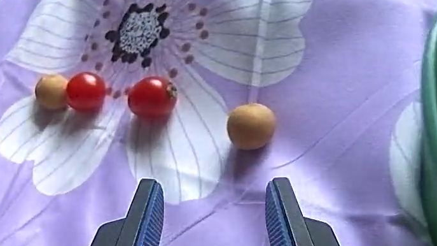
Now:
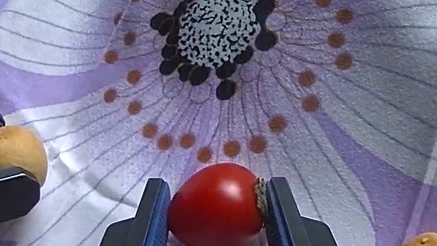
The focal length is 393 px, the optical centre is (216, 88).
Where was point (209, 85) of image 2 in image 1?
[137, 62]
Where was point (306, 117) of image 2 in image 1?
[187, 66]
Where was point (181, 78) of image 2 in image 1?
[123, 61]
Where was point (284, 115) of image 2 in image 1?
[175, 68]
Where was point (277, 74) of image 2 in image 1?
[170, 49]
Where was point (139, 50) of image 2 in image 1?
[100, 52]
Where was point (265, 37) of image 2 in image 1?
[164, 32]
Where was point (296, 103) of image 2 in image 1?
[181, 61]
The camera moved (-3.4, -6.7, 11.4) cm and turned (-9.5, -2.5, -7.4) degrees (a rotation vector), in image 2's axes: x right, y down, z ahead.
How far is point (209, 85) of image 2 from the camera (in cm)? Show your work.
Match in image 1: (137, 62)
Lens distortion: small
Without the rotation = (137, 62) rotated by (9.5, 2.5, 7.4) degrees = (161, -13)
Disparity in y = -13 - 85 = -98 px
Pixels from centre = -13 - 88 = -101 px
Depth = (focal length · move down - pixels from centre · move ahead) / disparity = (393 · (-6.7) - (-101) · 11.4) / (-98) = (-2633.1 - (-1151.4)) / (-98) = -1481.7 / (-98) = 15.1 cm
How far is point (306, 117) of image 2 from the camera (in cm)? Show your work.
Match in image 1: (187, 66)
Lens distortion: small
Without the rotation = (187, 66) rotated by (9.5, 2.5, 7.4) degrees = (211, -3)
Disparity in y = -3 - 117 = -120 px
Pixels from centre = -3 - 88 = -91 px
Depth = (focal length · move down - pixels from centre · move ahead) / disparity = (393 · (-6.7) - (-91) · 11.4) / (-120) = (-2633.1 - (-1037.4)) / (-120) = -1595.7 / (-120) = 13.3 cm
